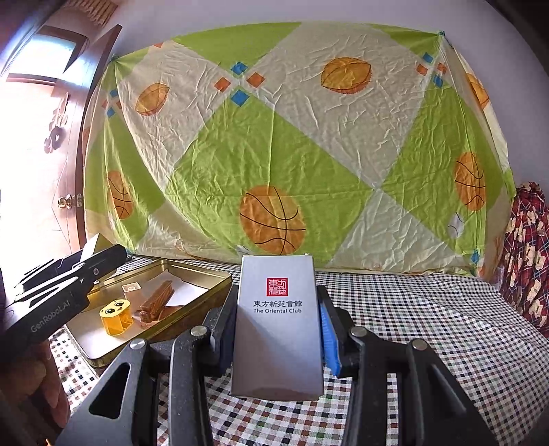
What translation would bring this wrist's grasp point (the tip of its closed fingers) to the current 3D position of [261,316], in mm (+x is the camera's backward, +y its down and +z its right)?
(36, 1, -8)

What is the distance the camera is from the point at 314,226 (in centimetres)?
46.7

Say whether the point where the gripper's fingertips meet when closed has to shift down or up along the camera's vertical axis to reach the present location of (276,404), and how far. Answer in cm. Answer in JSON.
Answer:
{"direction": "down", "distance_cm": 12.7}

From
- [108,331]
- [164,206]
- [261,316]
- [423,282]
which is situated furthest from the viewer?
[164,206]

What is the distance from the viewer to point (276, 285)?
10.4 centimetres

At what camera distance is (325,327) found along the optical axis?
0.283 ft

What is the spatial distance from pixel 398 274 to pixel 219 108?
61.0cm

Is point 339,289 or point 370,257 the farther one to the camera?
point 370,257

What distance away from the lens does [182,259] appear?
57.4 centimetres

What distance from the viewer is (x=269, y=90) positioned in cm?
42.2

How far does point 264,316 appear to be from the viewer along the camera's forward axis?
9.3cm

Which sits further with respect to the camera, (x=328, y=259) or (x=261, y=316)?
(x=328, y=259)

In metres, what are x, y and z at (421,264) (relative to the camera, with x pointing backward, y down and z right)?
(-0.438, 0.072, 0.364)

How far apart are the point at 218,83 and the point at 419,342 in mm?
616

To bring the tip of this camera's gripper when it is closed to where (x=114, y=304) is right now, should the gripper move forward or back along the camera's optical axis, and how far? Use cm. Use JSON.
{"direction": "forward", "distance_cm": 11.1}

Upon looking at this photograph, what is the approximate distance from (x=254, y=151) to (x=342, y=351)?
46.1 cm

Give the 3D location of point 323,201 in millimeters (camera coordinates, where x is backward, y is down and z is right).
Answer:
(-454, -76, 103)

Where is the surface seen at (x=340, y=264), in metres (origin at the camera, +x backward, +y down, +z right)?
(-0.482, 0.067, 0.149)

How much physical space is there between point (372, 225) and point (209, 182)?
39.9cm

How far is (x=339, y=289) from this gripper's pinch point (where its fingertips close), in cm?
32.1

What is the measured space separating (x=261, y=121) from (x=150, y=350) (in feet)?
1.604

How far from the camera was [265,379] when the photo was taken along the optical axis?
0.074 meters

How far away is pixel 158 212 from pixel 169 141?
20.7 cm

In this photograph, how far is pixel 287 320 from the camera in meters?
0.091

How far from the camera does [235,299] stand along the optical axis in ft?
0.330

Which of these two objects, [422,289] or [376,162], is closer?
[422,289]

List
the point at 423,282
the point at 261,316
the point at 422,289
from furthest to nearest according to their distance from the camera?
the point at 423,282 → the point at 422,289 → the point at 261,316
